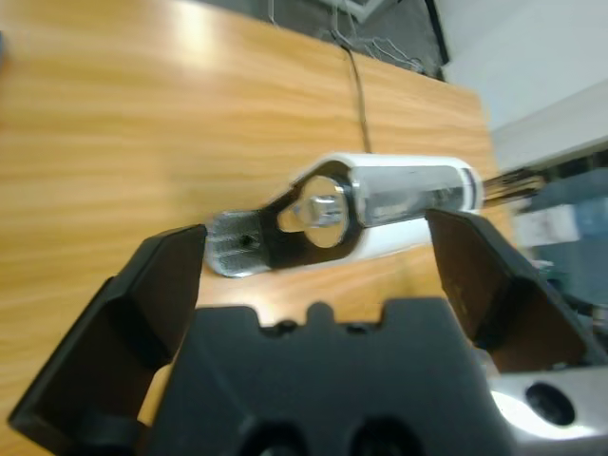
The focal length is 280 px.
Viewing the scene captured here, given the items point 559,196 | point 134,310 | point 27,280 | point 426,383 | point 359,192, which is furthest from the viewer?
point 559,196

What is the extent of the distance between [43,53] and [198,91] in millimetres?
165

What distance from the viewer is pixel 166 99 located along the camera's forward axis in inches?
14.07

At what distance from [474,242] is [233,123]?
1.308 feet

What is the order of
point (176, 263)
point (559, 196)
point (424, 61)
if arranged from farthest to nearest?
point (424, 61) > point (559, 196) > point (176, 263)

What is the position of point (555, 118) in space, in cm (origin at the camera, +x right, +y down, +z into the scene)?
(131.1, -68.6, 148.0)

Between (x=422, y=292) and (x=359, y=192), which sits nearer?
(x=359, y=192)

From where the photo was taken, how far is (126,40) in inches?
13.40

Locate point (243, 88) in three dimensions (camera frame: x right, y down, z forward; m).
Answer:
(-0.100, -0.237, 0.424)

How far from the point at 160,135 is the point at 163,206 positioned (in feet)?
0.295

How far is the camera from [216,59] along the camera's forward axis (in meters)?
0.406

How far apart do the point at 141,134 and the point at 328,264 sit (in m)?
0.272

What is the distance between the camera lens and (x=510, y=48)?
5.729 feet

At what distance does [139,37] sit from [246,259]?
1.023 ft

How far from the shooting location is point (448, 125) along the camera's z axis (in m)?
0.779

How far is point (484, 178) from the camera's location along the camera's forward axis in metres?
0.860

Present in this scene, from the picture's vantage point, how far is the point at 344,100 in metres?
0.547

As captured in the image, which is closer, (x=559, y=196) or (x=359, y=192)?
(x=359, y=192)

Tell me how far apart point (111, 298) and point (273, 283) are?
33.7 cm

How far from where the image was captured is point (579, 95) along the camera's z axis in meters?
1.398

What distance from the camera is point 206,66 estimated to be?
0.396 meters

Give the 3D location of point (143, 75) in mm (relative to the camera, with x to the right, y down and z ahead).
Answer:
(-206, -211, 346)

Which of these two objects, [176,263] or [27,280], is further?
[27,280]
